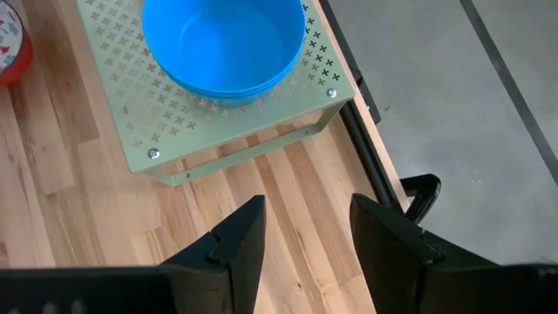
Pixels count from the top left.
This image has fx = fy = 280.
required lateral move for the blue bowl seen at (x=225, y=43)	Left
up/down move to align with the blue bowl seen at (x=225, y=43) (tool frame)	6.3 centimeters up
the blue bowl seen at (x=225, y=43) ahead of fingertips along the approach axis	17.4 centimeters
